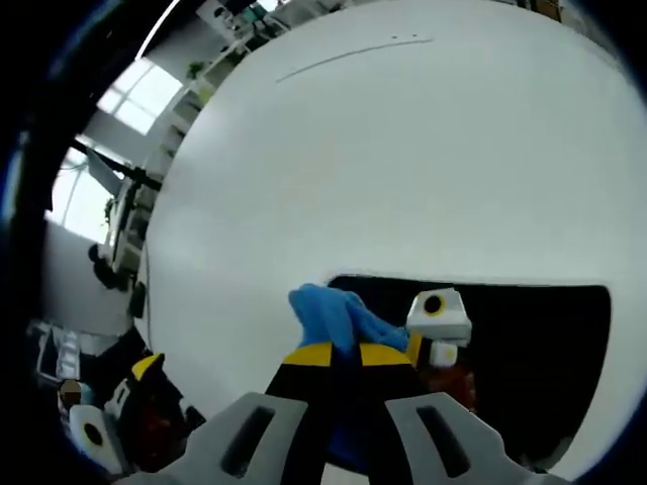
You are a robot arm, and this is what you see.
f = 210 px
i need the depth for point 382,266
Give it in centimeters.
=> 14.2 centimeters
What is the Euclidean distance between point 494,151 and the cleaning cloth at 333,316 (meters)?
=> 0.173 meters
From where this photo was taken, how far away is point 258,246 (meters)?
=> 0.200 meters
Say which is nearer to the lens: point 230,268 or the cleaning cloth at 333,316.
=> the cleaning cloth at 333,316
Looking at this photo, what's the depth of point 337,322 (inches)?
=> 4.2 inches
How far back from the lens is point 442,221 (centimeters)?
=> 13.1 centimeters
